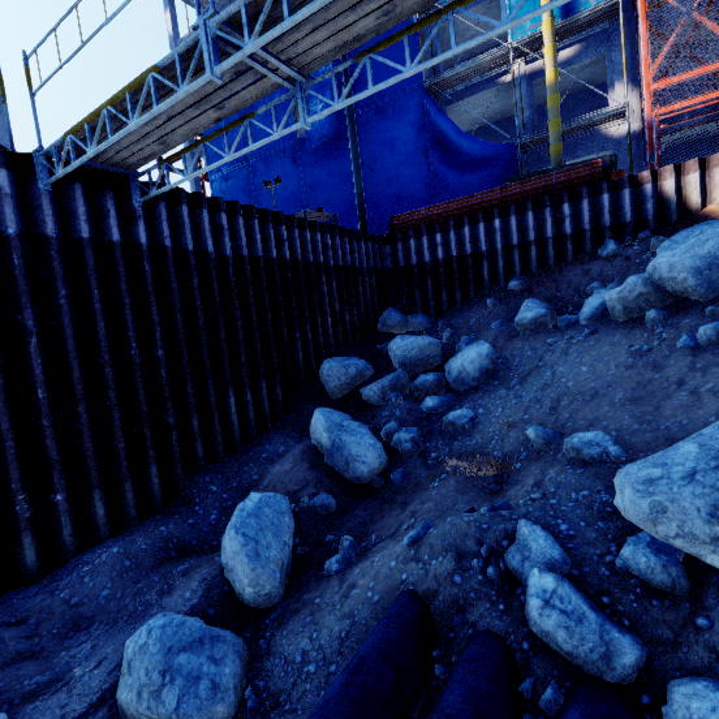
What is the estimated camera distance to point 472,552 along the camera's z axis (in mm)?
4359

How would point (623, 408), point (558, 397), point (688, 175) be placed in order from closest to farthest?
1. point (623, 408)
2. point (558, 397)
3. point (688, 175)

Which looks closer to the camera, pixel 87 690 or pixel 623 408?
pixel 87 690

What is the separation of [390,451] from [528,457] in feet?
9.60

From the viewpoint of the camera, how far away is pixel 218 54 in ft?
13.7

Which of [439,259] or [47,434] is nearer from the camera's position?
[47,434]

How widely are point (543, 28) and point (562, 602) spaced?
21.0 m

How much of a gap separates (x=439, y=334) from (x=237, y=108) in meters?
9.16

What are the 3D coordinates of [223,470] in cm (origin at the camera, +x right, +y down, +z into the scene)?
(-279, 228, 849)

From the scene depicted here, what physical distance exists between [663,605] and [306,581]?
4.24 m

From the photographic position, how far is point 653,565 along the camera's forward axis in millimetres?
3479

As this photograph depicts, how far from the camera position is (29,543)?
5963 millimetres

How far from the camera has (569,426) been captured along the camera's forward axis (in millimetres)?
6304

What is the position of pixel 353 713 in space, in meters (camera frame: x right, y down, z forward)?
(-0.05, 2.62, 3.08)

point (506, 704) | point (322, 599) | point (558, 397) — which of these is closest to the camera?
point (506, 704)

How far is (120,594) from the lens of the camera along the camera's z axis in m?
5.91

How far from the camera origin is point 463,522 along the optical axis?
4.60m

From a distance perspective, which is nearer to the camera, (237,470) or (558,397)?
(558,397)

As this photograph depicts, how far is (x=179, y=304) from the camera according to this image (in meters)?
8.23

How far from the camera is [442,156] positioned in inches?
793

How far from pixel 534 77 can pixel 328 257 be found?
1499cm

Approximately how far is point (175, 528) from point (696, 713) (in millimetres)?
6921

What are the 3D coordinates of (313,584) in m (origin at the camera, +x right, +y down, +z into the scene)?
(-0.65, 3.14, 5.81)
